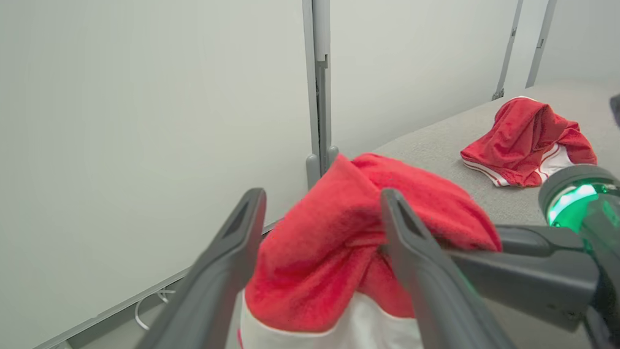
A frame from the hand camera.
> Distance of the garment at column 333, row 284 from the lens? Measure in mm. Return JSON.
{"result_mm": 123}
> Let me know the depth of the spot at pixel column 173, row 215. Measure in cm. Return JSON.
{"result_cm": 66.7}
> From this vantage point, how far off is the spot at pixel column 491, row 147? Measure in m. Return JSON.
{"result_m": 0.437}
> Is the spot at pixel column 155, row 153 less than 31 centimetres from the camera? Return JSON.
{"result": false}
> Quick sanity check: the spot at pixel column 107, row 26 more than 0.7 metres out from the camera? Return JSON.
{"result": false}
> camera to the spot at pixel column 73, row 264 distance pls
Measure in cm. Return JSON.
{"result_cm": 58.1}
